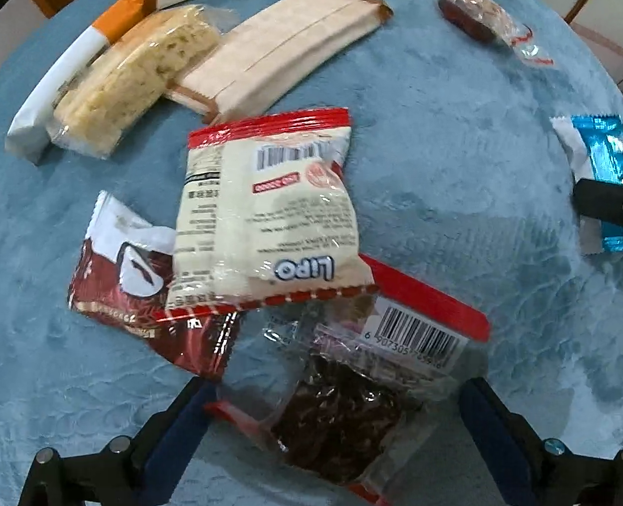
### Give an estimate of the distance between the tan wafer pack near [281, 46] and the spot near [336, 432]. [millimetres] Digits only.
196

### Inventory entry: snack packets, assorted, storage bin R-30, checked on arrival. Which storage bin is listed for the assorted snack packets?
Bin R-30

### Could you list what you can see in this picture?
Several wrapped snacks in red, cream, brown, white, orange and blue packaging, plus dark gripper fingers, on a blue surface.

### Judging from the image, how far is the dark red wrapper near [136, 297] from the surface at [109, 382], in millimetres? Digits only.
54

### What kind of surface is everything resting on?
A blue, textured tabletop or cloth

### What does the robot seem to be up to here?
Picking up packaged snacks

